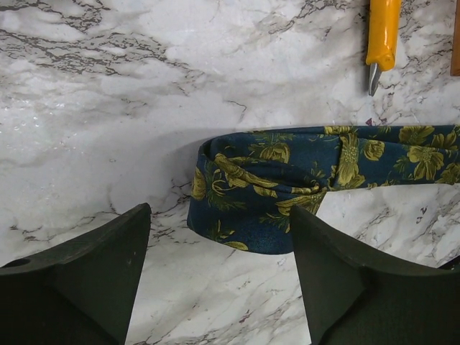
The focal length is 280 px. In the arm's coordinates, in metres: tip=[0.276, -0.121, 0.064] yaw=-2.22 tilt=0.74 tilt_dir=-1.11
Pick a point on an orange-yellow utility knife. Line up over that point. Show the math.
Orange-yellow utility knife: at (384, 23)
Spot straight below the gripper: (212, 205)
Offset right in the picture ~ 0.134 m
Offset up in the picture ~ 0.113 m
Picture right, in the arm's axes = (cos(yaw), sin(yaw)) = (cos(-2.22), sin(-2.22)) = (-0.605, -0.797)
Picture up, in the arm's axes = (-sin(yaw), cos(yaw)) = (0.797, -0.605)
Move = offset right * picture right + offset up * picture up = 0.134 * (-0.605, -0.797) + 0.113 * (0.797, -0.605) = (0.009, -0.175) m
Goal = tip + move = (0.276, -0.121) + (0.009, -0.175) = (0.285, -0.296) m
Length of the move = sqrt(0.009**2 + (-0.175)**2) = 0.175 m
Lined up before moving (within 0.02 m)? 0.175 >= 0.02, so no
